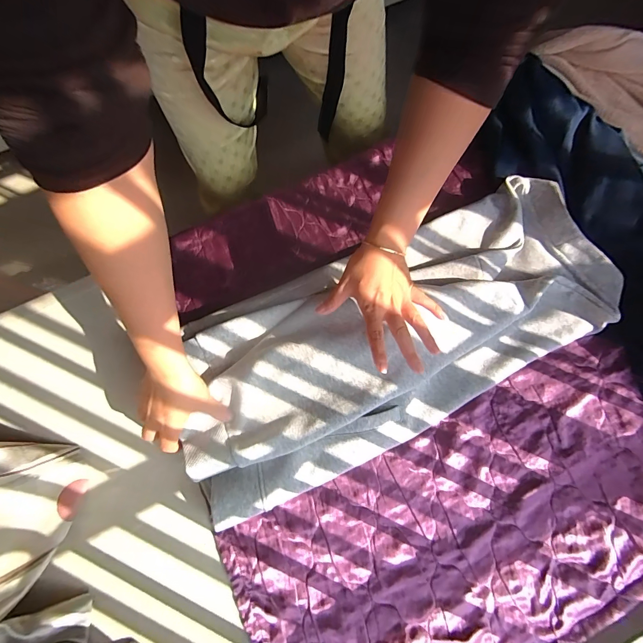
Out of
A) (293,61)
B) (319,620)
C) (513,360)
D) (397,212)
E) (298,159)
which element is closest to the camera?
(397,212)

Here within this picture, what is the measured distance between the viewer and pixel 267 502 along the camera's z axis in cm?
43.4

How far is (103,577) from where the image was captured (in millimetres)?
452

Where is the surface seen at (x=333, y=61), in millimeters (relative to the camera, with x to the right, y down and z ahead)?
(19, -399, 528)

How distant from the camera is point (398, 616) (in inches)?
17.09

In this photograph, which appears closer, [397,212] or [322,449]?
[397,212]

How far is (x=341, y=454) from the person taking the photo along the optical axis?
0.46m

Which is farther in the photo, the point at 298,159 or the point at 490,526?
the point at 298,159

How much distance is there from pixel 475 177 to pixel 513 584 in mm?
590

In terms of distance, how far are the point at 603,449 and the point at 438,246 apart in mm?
374

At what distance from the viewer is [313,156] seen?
1.04m

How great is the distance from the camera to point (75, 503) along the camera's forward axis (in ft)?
1.50

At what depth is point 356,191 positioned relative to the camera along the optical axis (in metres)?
0.59

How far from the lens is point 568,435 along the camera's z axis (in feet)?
1.61

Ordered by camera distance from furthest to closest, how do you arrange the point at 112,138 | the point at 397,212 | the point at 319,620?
the point at 319,620
the point at 397,212
the point at 112,138

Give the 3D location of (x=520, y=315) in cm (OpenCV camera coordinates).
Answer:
(28.5, -0.8, 49.4)

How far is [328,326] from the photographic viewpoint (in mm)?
479

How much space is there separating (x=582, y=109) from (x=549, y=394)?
0.43 m

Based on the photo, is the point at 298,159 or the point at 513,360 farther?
the point at 298,159

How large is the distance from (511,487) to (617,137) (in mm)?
548

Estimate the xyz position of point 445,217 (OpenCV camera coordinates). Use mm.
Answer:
(199, -166, 552)

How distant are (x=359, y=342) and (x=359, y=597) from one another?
32.5 cm

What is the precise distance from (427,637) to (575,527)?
0.788 ft
